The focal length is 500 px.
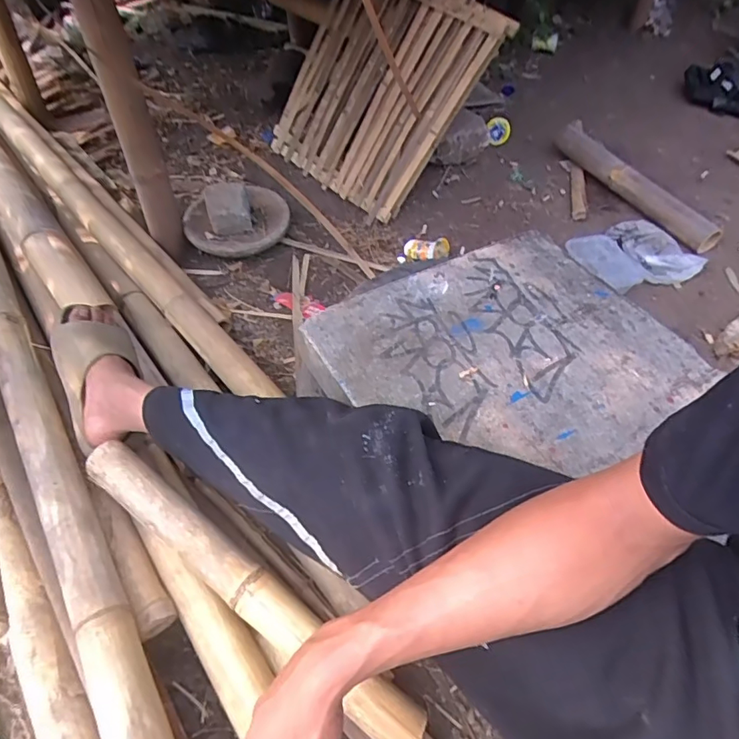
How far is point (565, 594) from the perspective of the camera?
332 millimetres

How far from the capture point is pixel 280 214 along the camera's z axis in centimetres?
120.3

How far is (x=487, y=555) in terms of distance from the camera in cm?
35.5

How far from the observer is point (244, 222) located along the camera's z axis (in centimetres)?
116.3

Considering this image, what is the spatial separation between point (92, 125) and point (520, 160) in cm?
128.7

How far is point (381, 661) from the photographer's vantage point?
1.153 feet

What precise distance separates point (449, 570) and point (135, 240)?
0.991 m

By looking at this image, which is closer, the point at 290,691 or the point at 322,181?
the point at 290,691

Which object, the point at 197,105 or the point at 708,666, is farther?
the point at 197,105

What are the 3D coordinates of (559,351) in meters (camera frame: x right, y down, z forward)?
(0.248, -0.024, 0.648)

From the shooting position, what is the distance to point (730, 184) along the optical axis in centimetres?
139.0

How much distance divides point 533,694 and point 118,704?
0.405 meters

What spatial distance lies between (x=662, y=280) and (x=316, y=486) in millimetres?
1024

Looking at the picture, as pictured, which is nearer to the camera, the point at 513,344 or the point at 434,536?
the point at 434,536

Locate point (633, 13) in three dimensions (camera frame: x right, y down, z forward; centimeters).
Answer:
(98.0, -132.1, 184.2)

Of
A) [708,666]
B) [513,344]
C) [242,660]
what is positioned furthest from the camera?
[513,344]

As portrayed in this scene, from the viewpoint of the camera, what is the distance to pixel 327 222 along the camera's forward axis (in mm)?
1244

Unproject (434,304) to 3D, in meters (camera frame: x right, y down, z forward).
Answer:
(0.091, -0.092, 0.699)

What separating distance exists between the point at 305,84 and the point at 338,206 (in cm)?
35.9

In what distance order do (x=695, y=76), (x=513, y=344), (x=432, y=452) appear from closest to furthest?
(x=432, y=452) < (x=513, y=344) < (x=695, y=76)

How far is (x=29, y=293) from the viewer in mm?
951

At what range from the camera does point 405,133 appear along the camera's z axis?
120.0cm

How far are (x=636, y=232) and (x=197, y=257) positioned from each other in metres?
1.070
